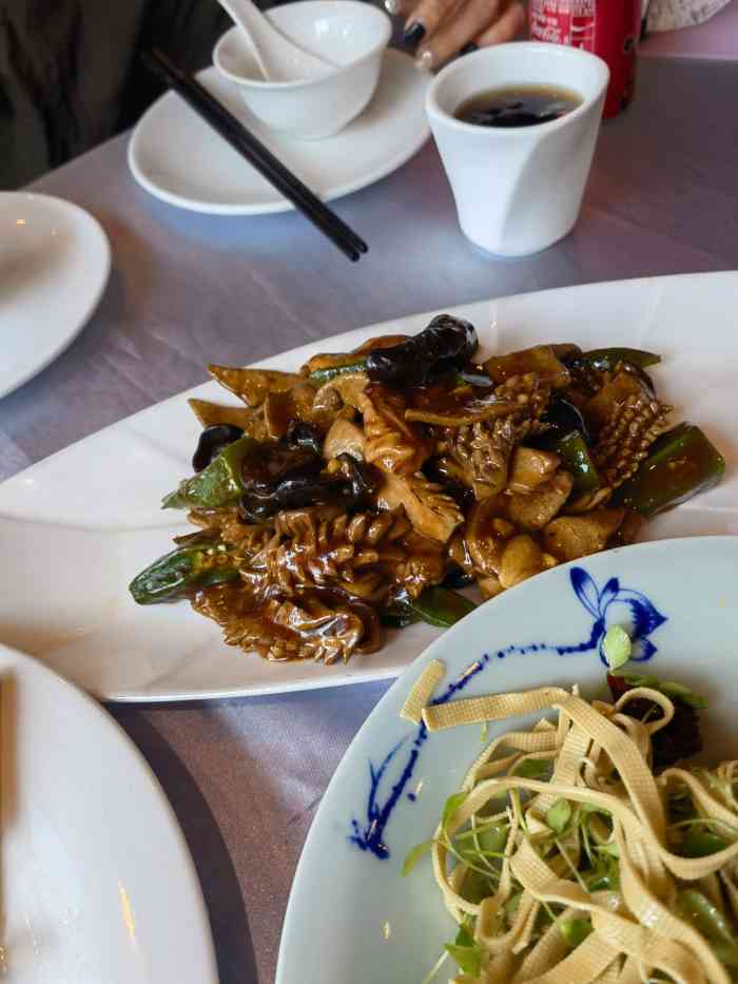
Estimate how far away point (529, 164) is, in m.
0.322
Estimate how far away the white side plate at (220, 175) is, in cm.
43.8
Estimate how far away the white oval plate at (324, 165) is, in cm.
43.8
